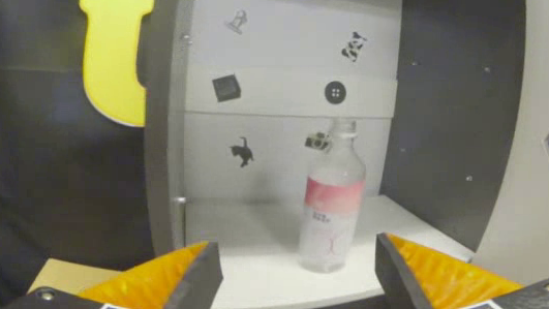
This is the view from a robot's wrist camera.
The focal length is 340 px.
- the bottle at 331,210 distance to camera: 13.2 inches
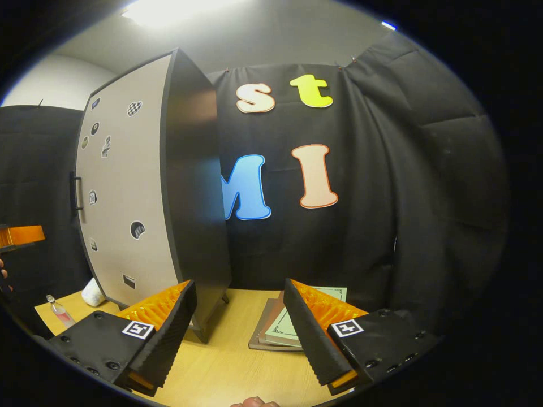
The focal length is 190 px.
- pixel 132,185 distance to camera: 10.9 inches
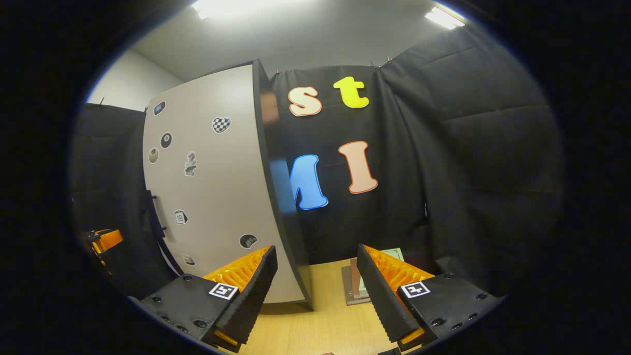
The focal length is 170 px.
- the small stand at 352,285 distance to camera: 18.5 inches
